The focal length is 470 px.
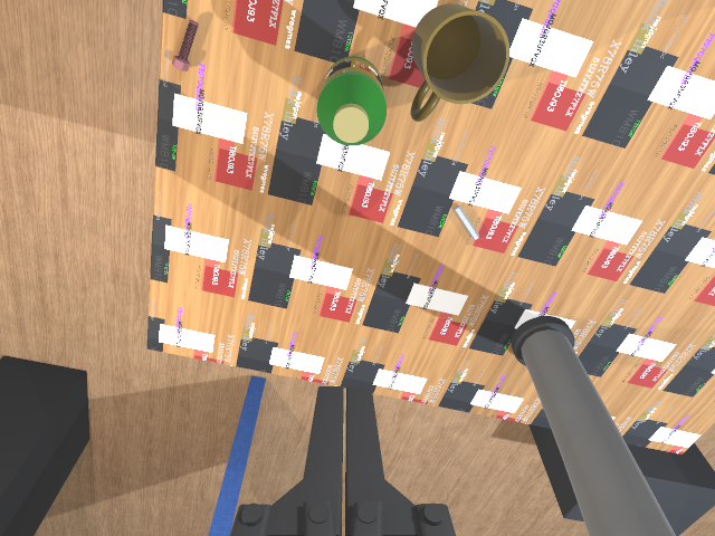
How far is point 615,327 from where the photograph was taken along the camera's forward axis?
709 mm

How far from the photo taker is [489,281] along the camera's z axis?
0.67 metres

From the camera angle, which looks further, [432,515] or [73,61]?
[73,61]

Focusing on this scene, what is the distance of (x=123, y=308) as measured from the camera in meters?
1.70

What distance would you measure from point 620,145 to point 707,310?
0.32 m

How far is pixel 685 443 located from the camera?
0.85 m

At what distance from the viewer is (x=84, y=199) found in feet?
4.83

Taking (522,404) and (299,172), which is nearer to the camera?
(299,172)

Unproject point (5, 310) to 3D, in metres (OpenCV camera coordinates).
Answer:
(-1.286, 0.157, 1.710)

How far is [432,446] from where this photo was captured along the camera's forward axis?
2.11m

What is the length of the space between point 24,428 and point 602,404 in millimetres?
1817

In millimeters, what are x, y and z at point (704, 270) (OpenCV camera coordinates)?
(484, 4, 654)

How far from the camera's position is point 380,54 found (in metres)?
0.51

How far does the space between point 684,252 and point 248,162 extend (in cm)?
59.2

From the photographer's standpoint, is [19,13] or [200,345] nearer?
[200,345]

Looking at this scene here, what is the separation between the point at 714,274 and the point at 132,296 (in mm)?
1655

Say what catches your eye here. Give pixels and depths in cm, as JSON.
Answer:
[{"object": "bottle", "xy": [352, 102], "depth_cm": 40.3}, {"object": "bolt", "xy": [186, 47], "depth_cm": 49.4}, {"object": "mug", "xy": [457, 57], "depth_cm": 50.6}]

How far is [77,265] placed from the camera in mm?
1603
